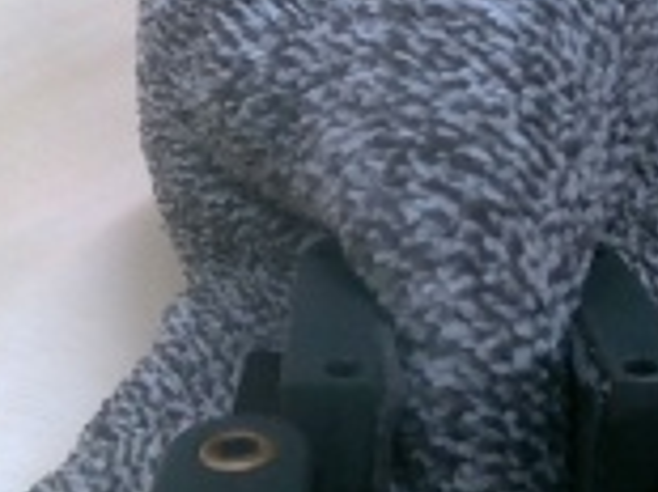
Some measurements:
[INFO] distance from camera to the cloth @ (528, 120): 8 centimeters.
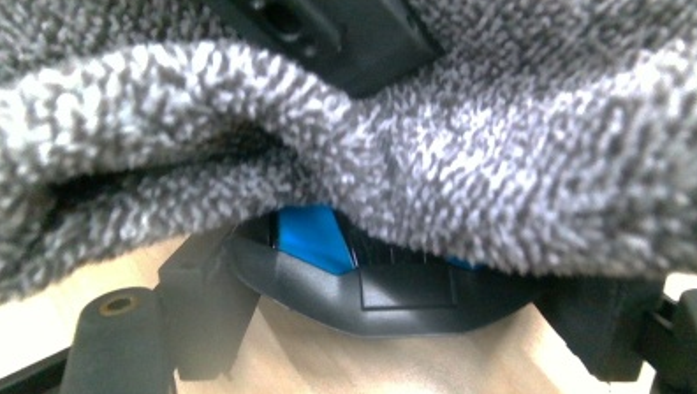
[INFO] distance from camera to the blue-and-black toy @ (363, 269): 7 centimeters.
